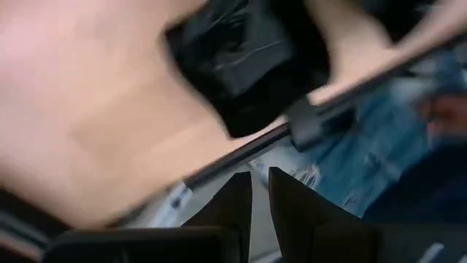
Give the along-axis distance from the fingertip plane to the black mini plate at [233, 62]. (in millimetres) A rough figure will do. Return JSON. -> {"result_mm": 66}
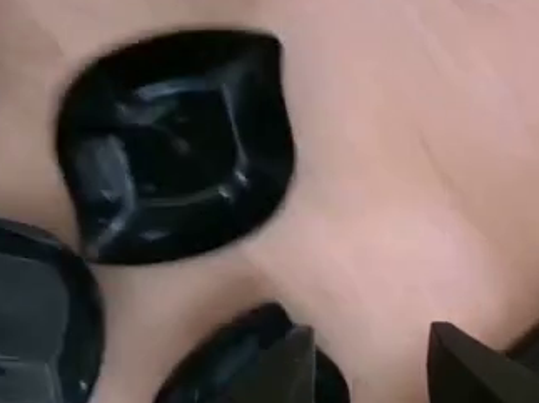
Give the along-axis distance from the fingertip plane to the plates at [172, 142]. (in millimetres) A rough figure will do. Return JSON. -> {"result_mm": 95}
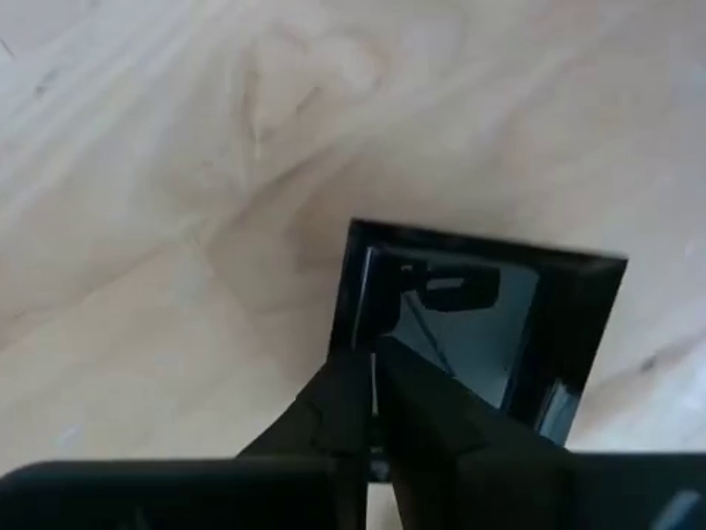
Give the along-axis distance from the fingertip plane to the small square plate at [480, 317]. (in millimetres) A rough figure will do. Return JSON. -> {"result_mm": 11}
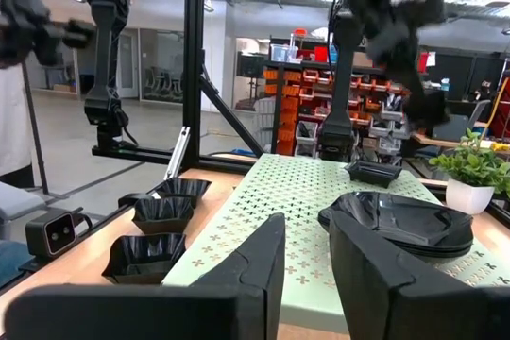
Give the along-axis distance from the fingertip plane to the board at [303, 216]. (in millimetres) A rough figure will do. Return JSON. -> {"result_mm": 138}
